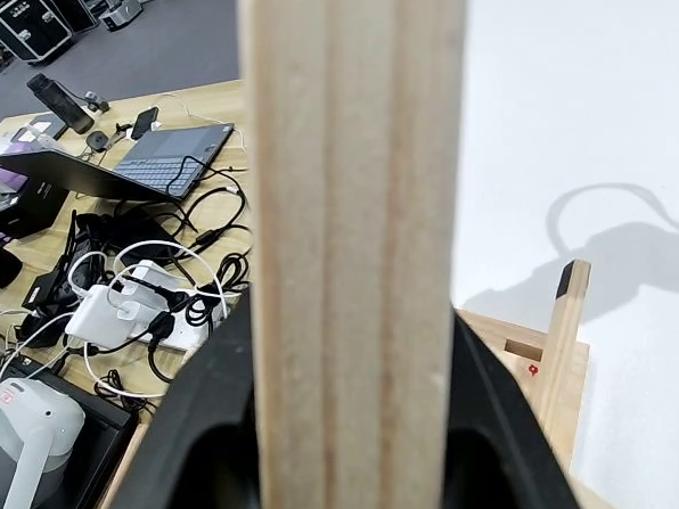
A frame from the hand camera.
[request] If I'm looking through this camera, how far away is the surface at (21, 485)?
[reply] 39.2 centimetres
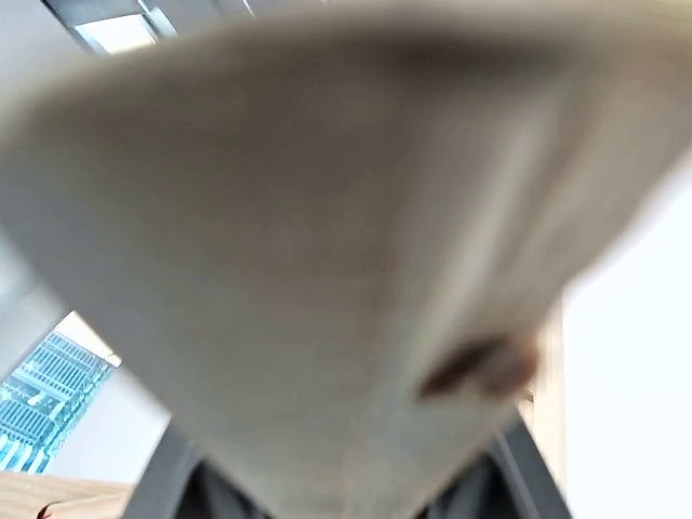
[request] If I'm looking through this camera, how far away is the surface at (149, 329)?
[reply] 5.2 centimetres
